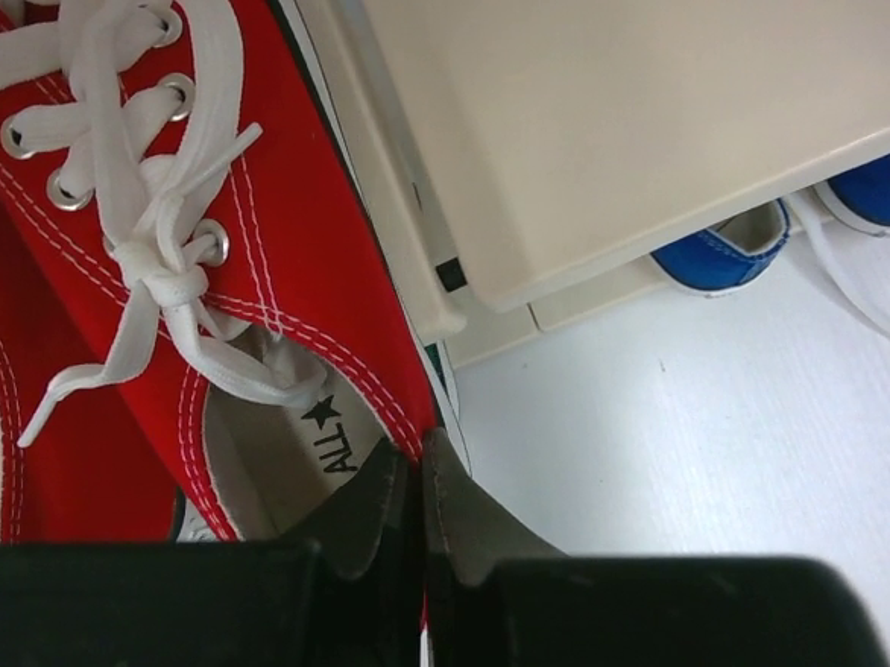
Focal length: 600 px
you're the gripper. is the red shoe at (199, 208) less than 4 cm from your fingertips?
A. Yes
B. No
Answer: B
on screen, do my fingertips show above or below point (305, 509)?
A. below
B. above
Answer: B
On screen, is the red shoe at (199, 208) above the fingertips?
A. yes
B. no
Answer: A
